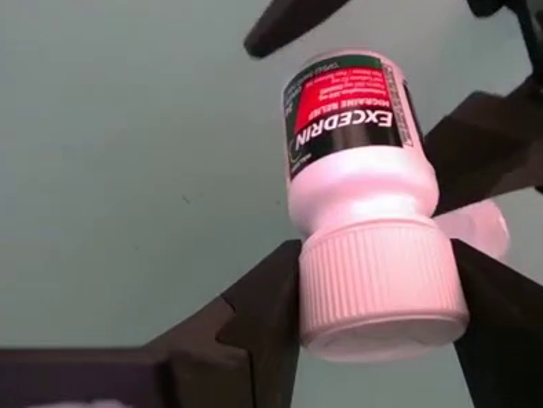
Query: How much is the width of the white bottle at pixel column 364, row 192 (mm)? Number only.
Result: 33
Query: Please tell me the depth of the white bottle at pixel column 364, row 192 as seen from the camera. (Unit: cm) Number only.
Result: 9.5
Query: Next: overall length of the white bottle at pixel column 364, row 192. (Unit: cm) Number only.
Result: 7.4
